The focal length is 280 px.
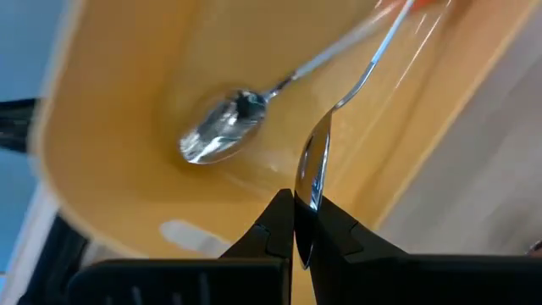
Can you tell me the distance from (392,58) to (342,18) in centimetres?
3.6

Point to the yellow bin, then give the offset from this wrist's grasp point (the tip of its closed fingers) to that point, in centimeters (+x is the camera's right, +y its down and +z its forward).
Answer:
(111, 127), offset (-9.2, -3.3, 2.9)

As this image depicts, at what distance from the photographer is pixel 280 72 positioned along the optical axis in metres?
0.159

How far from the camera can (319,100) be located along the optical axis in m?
0.163

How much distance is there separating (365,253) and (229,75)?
0.128 m

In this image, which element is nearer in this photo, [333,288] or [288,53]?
[333,288]

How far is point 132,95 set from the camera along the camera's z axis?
14.4cm

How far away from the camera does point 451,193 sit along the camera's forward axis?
0.178m

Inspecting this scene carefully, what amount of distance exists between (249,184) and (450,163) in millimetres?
128

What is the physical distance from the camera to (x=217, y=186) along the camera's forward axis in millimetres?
171

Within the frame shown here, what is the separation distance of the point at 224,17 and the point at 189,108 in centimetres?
5.6

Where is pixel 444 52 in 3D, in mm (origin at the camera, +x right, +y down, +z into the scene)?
(97, -58, 154)

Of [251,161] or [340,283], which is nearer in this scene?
[340,283]

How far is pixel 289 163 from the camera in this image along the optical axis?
174 mm

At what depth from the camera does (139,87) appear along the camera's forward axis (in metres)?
0.146

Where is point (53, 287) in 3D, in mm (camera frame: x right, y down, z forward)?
(-170, 103, 210)

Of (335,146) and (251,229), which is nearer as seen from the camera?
(251,229)

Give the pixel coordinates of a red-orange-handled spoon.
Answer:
(315, 165)

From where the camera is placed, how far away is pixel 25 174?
187 mm
